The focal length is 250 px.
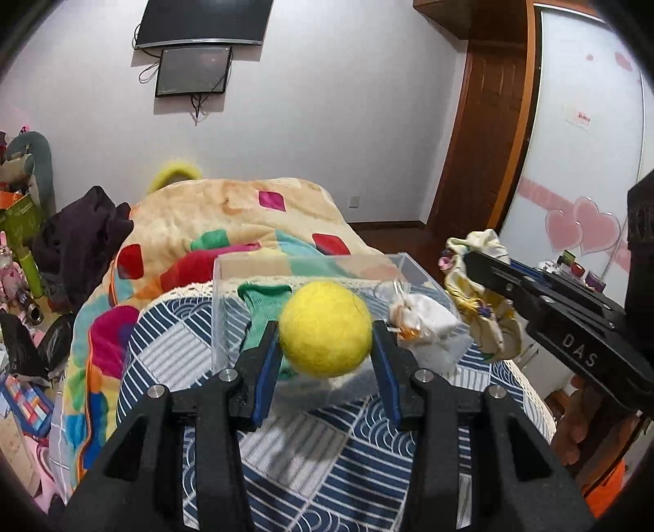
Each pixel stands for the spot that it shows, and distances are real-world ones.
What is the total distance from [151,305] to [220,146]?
4.214 feet

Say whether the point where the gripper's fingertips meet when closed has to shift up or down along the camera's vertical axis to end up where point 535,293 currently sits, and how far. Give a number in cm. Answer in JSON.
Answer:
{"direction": "up", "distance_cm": 2.0}

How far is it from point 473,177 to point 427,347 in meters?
2.077

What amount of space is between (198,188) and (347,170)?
1279 millimetres

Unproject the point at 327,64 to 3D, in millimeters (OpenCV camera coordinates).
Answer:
(-1, -1262, 1214)

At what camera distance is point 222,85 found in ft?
3.269

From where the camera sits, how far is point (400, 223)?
231.8 centimetres

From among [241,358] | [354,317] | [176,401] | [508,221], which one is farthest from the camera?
[508,221]

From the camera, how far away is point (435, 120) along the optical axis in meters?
1.811

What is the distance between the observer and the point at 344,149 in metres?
1.634

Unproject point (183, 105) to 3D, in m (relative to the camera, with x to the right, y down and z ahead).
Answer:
(-0.792, -0.871, 1.006)

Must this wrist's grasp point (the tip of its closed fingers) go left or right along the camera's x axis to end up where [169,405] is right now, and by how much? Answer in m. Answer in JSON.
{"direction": "left", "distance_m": 0.050}

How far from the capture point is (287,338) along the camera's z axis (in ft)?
0.349

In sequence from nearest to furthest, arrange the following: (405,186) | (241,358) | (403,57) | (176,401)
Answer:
1. (176,401)
2. (241,358)
3. (403,57)
4. (405,186)

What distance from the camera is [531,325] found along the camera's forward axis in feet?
0.291

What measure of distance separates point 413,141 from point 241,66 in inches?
57.39

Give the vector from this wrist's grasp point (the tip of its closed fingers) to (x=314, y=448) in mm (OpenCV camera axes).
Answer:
(-11, 122, 42)

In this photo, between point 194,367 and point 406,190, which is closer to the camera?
point 194,367

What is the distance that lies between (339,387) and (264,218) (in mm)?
531

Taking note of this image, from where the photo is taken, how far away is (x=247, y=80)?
3.579 feet

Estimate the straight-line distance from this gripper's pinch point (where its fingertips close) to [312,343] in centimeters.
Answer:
2.9

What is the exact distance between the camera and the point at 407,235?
2.234 meters

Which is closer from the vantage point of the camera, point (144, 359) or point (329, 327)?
point (329, 327)

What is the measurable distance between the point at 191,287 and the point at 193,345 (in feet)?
0.357

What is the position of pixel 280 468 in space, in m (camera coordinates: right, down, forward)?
(-0.038, 0.165, 0.152)

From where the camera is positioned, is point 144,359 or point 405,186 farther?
point 405,186

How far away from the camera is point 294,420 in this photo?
7.61 inches
